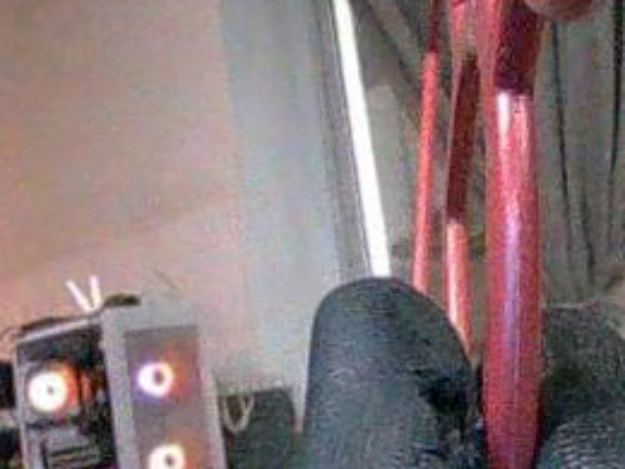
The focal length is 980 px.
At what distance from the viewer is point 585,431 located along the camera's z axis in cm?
7.0

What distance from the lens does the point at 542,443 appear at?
0.235 ft

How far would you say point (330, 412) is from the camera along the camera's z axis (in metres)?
0.077

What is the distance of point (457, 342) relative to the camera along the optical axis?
8.4cm

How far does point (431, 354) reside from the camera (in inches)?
3.18
